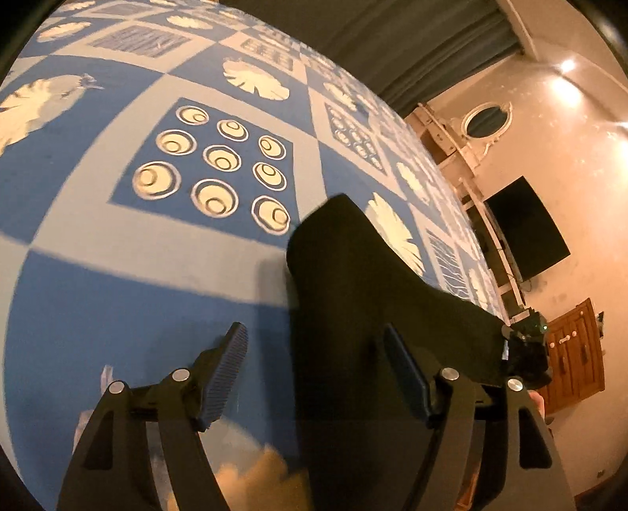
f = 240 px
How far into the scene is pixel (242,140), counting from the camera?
Approx. 21.8 centimeters
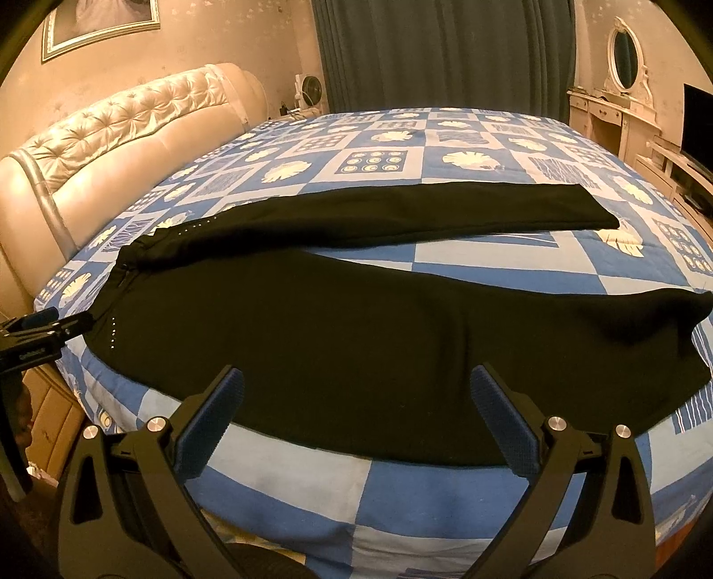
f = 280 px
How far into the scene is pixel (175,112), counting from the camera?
Approx. 95.7 centimeters
